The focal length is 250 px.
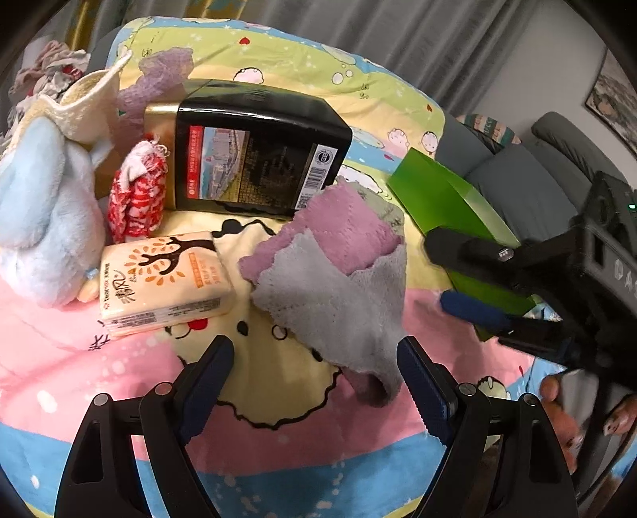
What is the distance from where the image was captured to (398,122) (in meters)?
0.572

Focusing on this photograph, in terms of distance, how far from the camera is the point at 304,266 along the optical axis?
0.443 ft

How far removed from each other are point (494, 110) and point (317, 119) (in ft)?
5.060

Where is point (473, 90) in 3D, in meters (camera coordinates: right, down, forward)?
(0.917, -1.056, 0.906)

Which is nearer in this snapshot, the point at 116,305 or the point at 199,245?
the point at 116,305

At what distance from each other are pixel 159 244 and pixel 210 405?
0.093 metres

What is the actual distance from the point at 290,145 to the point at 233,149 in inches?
1.48

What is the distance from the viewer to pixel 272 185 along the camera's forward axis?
0.171m

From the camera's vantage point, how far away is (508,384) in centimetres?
18.7

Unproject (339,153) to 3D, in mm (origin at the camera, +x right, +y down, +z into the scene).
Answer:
(16, -84, 158)

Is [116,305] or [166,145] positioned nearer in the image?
[116,305]

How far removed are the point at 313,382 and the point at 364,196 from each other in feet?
0.468

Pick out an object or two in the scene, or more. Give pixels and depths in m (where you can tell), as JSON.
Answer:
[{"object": "green box", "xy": [446, 207], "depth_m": 0.256}, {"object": "purple cloth", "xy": [339, 227], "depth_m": 0.163}, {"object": "crumpled grey cloth", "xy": [339, 303], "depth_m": 0.131}, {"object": "red-white cloth", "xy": [137, 199], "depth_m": 0.108}, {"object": "cream cloth", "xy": [92, 108]}, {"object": "black box", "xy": [259, 148], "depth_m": 0.145}]

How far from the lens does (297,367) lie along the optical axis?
13.2 cm

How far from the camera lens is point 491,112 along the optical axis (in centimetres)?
93.1

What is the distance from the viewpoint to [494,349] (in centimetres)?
21.3

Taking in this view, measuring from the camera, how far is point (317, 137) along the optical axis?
0.147m

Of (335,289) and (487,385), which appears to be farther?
(487,385)
